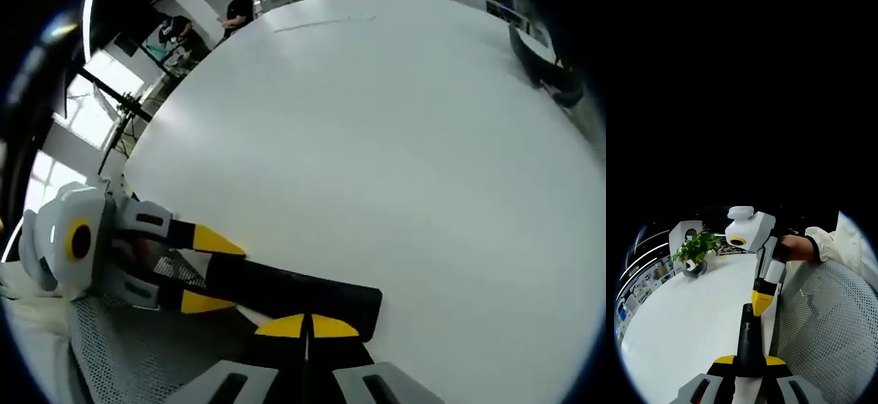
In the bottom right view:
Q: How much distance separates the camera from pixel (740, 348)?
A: Approx. 11.6 cm.
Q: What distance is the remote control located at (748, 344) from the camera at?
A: Approx. 11.8 cm.
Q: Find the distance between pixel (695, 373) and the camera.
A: Approx. 9.9 cm.
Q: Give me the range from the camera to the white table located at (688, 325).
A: Approx. 17.5 cm.
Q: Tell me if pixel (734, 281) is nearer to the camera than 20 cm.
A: No.
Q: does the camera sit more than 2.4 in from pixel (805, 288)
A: Yes.
